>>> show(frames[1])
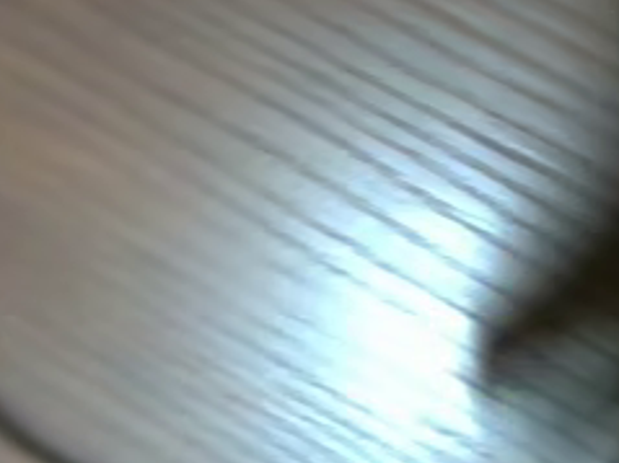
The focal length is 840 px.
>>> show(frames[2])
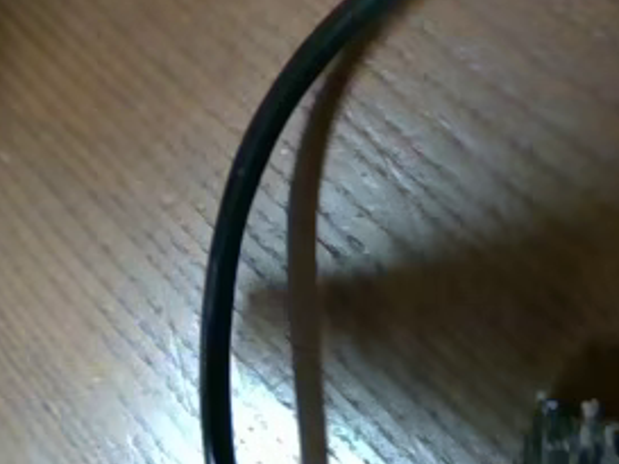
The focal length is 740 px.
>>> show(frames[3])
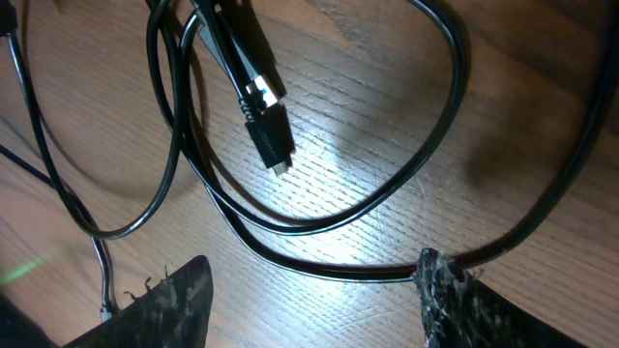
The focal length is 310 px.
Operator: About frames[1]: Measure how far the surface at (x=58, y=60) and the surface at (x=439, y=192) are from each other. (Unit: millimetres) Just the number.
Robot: 55
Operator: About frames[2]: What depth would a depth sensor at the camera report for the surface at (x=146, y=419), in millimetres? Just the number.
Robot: 131
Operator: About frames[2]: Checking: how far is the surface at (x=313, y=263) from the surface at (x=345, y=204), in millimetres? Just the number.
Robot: 10
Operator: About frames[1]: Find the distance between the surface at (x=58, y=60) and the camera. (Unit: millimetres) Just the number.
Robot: 125
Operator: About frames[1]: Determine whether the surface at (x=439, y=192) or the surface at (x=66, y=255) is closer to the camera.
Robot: surface at (x=439, y=192)
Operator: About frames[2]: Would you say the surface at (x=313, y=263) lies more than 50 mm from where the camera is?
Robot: Yes.
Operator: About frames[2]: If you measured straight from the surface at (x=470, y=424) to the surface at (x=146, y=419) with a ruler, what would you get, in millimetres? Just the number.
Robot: 58
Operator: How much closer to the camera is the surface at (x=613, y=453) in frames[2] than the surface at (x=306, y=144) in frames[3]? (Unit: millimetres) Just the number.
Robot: 50
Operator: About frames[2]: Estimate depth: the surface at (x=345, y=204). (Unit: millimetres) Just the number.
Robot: 108
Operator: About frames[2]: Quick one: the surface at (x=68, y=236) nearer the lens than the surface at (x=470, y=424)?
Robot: No.
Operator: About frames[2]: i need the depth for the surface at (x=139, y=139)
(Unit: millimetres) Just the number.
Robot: 124
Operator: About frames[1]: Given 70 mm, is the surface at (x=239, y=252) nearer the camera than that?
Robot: No.
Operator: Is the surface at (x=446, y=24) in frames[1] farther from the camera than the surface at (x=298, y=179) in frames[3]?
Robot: No.
